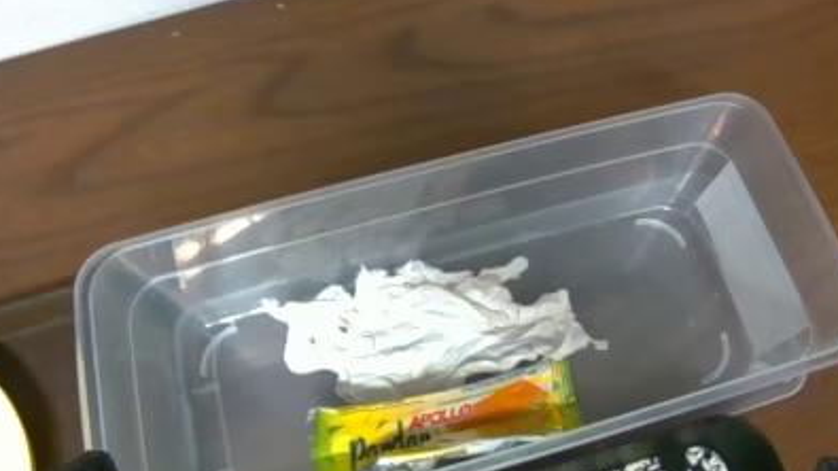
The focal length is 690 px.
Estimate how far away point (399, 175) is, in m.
0.311
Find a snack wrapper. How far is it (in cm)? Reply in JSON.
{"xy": [518, 406], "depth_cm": 34.9}
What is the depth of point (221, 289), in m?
0.348
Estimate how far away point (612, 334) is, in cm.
38.1
